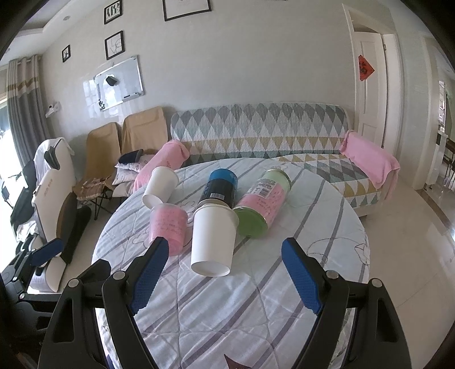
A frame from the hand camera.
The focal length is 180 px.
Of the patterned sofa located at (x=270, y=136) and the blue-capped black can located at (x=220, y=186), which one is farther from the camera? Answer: patterned sofa
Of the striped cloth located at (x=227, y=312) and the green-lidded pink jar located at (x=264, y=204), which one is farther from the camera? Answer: green-lidded pink jar
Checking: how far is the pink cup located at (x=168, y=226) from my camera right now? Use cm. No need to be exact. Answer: 25
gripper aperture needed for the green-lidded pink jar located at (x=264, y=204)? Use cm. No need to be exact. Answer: 6
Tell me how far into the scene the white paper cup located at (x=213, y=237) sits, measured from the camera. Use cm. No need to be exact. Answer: 22
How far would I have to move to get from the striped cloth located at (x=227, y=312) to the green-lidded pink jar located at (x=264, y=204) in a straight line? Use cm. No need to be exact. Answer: 16
